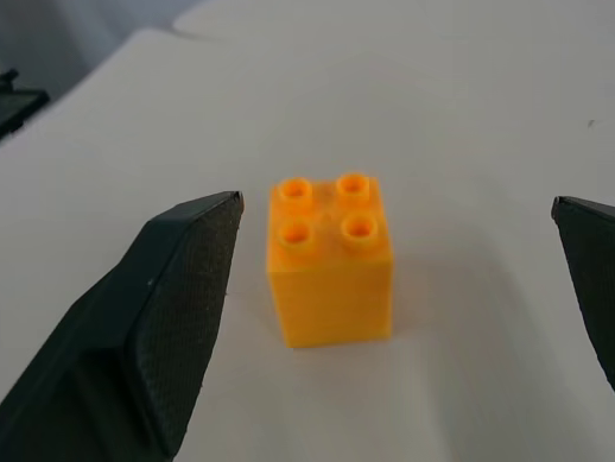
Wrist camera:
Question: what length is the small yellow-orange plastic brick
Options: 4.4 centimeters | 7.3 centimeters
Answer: 4.4 centimeters

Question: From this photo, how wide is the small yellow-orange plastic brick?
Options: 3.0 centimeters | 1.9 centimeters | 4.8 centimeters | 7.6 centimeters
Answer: 3.0 centimeters

